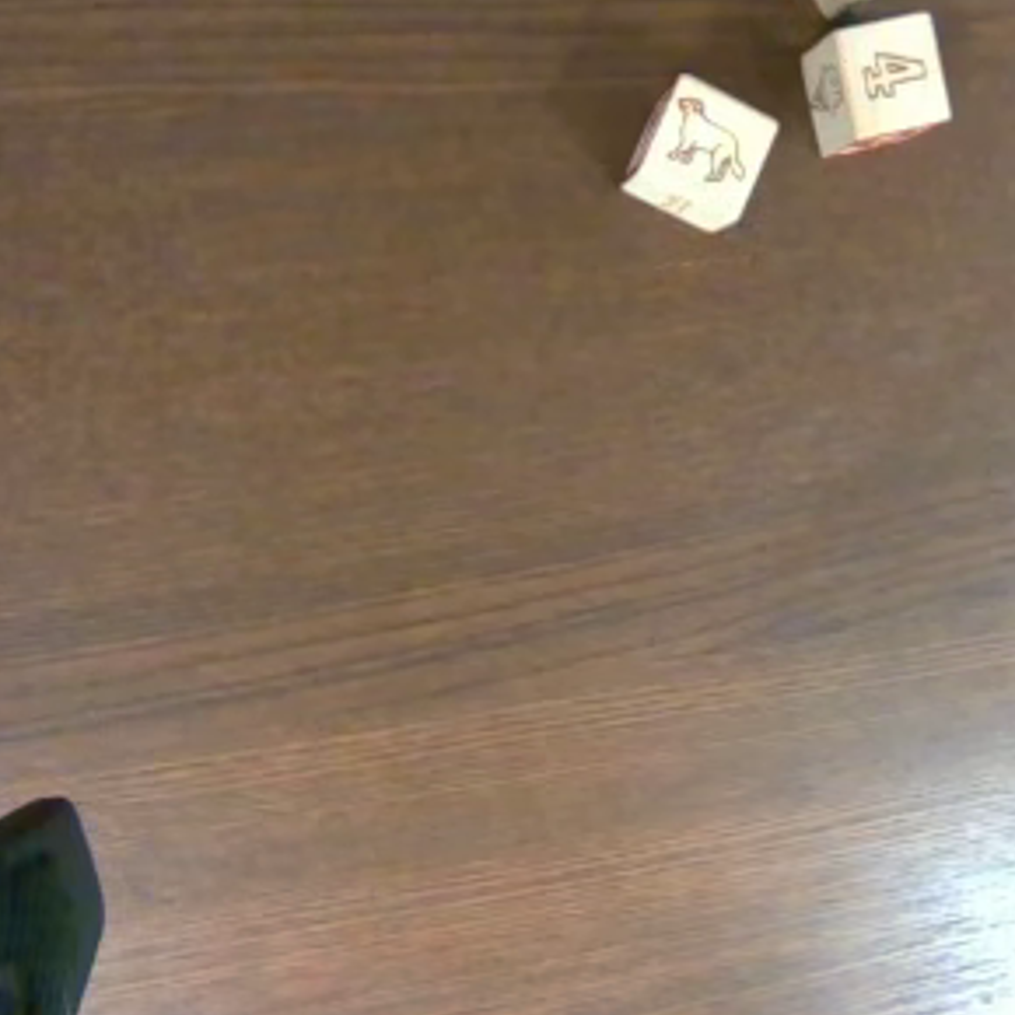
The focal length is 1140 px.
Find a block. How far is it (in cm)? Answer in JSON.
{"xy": [873, 68], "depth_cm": 31.2}
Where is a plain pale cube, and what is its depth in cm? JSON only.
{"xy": [708, 138], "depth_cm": 30.4}
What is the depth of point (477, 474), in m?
0.327
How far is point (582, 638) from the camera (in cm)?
33.7
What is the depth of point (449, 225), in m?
0.322
